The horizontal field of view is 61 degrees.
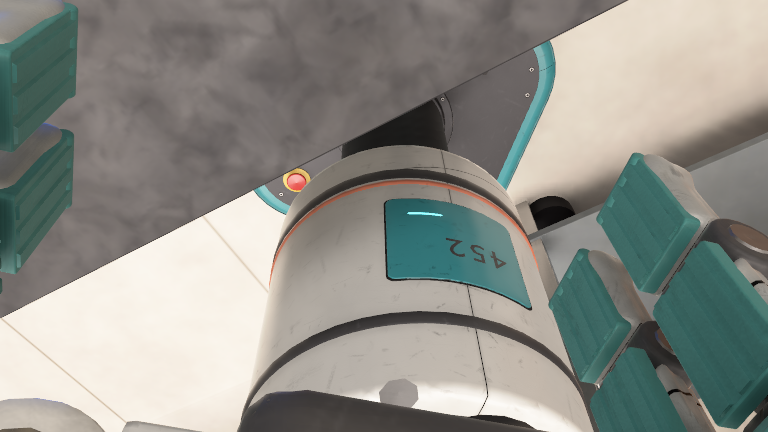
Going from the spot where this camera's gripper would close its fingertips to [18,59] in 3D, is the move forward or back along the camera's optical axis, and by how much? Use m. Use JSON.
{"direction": "back", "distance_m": 0.043}

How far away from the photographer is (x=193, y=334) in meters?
1.593

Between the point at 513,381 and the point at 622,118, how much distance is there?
98.2cm

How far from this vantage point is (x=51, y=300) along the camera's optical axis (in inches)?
60.00

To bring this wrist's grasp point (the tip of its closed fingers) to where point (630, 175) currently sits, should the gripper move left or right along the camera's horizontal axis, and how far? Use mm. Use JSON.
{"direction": "right", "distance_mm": 63}

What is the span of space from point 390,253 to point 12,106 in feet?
1.423

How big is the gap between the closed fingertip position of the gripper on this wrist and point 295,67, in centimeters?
29.4

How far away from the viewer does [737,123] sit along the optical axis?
4.263ft

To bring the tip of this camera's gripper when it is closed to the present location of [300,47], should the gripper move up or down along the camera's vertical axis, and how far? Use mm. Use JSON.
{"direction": "up", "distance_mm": 99}

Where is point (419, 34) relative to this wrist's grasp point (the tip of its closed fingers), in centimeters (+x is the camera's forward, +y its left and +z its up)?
(26.5, -3.1, 10.7)

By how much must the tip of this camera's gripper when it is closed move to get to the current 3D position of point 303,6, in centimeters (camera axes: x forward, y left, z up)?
(25.4, 4.2, 12.1)

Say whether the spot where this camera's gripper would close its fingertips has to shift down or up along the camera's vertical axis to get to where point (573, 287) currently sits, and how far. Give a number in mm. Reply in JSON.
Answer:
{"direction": "down", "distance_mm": 27}

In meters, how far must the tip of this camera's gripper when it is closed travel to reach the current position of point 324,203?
0.493

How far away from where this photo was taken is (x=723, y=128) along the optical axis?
4.281ft

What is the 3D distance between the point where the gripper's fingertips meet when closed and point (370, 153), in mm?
541

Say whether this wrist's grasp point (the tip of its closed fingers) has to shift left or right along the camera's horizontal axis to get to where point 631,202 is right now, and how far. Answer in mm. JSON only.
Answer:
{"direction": "right", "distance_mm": 63}

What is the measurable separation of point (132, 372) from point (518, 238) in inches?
52.80

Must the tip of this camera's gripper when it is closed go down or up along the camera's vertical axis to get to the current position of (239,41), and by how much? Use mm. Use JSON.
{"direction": "up", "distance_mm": 103}

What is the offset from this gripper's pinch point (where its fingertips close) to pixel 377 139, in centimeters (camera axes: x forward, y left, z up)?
(70.8, 0.1, 9.2)

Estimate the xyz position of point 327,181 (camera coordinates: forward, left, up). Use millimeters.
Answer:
(679, 59, 36)
